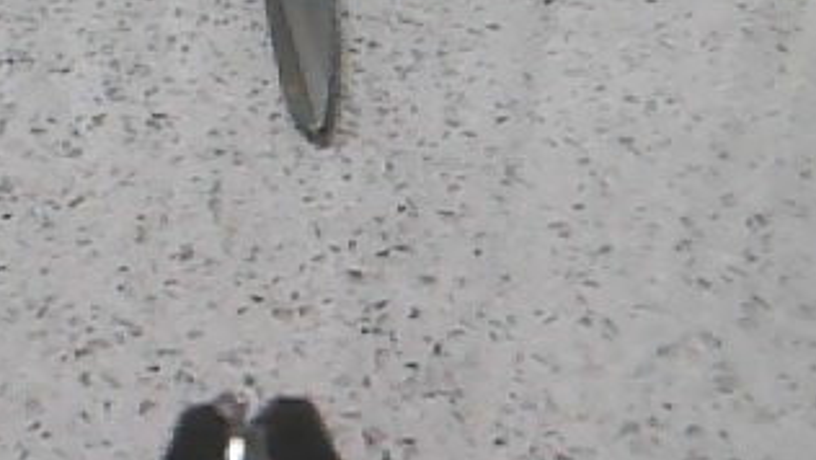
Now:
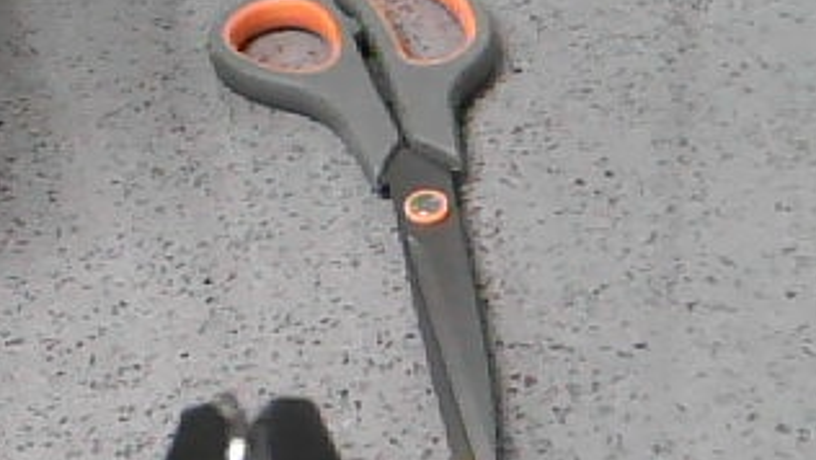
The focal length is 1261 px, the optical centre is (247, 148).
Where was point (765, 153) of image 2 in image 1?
out of view
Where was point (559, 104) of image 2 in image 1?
out of view
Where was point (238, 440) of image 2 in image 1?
on the gripper
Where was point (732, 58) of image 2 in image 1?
out of view
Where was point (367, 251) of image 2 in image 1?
out of view
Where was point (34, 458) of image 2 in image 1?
out of view
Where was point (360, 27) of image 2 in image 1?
out of view
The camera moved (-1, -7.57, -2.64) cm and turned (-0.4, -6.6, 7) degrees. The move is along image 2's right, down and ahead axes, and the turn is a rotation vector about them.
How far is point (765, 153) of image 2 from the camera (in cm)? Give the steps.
Same point in image 1: out of view, so can't triangulate
Depth ≈ 31.3 cm
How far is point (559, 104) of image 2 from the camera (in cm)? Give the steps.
Same point in image 1: out of view, so can't triangulate
Depth ≈ 34.0 cm
